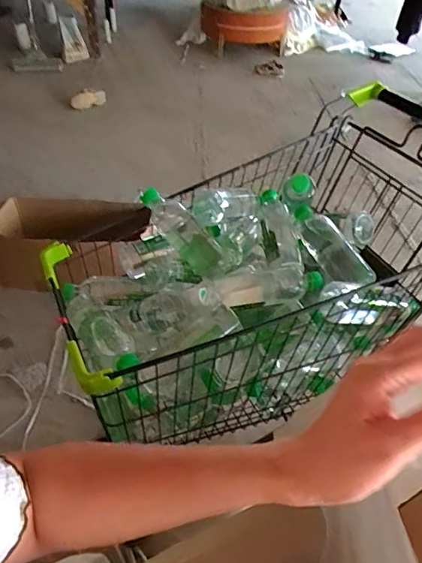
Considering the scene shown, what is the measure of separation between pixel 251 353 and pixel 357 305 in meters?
0.179

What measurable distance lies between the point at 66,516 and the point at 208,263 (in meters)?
0.562

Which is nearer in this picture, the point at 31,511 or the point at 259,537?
the point at 31,511

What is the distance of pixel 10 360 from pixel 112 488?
1344 mm

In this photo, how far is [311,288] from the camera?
30.02 inches

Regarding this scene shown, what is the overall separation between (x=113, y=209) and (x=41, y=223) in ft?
0.982

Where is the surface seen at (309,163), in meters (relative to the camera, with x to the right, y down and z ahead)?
(0.213, -0.256, 0.942)

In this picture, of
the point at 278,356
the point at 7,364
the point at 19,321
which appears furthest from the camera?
the point at 19,321

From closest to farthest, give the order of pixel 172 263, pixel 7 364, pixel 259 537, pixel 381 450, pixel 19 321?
1. pixel 381 450
2. pixel 259 537
3. pixel 172 263
4. pixel 7 364
5. pixel 19 321

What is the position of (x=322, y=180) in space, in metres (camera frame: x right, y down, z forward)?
(0.247, -0.224, 0.966)

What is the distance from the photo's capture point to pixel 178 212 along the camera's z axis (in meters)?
0.812

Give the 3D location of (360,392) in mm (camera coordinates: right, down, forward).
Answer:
(91, 68, 265)

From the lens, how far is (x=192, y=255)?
83.0 cm

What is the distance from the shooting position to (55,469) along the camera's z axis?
350 mm

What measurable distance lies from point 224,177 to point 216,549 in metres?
0.624

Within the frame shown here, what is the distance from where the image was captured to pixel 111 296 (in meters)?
0.815

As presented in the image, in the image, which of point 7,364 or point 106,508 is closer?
point 106,508

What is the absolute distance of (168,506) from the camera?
12.78 inches

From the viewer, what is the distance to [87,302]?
0.763m

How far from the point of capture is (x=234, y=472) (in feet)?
1.004

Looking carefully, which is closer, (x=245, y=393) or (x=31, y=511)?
(x=31, y=511)

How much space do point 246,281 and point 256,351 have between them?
155 mm

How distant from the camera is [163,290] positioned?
761mm
